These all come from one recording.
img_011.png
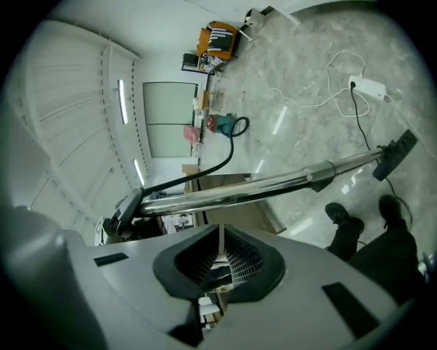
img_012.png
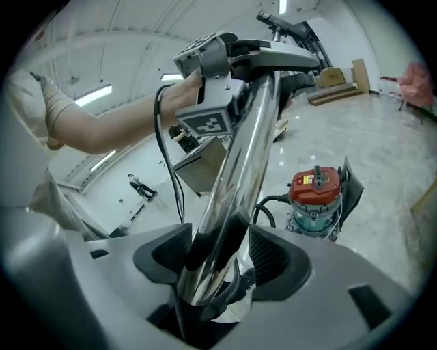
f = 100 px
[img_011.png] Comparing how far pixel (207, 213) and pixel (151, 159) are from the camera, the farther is pixel (151, 159).
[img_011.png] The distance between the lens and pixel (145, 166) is 4.70 meters.
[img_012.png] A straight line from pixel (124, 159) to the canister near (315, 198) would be 5.96 meters long.
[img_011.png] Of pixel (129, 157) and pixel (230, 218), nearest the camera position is pixel (230, 218).
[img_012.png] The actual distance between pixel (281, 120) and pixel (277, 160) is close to 2.01 meters.
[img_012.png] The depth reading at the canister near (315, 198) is 0.39 meters.
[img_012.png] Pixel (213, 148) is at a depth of 1.31 meters.
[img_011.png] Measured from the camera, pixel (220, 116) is 1.55 meters away.
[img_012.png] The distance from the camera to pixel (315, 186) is 0.40 meters.
